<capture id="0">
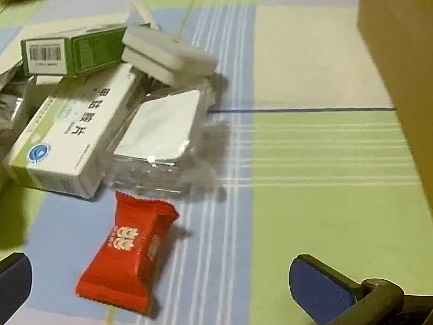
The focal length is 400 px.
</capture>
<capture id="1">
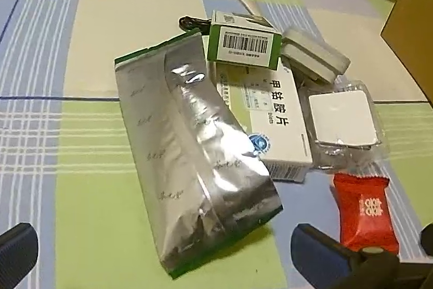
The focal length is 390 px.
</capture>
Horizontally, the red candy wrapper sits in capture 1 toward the right.
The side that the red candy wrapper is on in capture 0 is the left.
